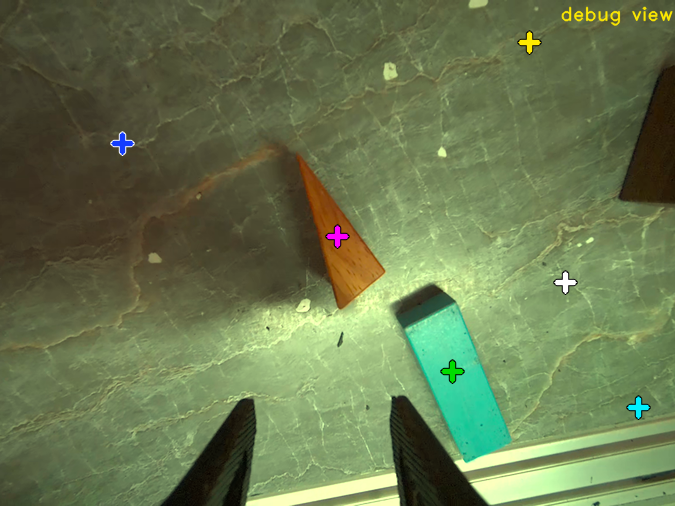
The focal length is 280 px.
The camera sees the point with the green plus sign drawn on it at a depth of 6 inches.
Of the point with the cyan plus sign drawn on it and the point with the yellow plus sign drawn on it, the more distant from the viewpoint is the point with the cyan plus sign drawn on it.
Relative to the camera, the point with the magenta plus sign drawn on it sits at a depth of 5 inches.
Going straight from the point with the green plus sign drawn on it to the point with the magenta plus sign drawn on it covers 4 inches.
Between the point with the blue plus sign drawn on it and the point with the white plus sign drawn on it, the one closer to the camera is the point with the blue plus sign drawn on it.
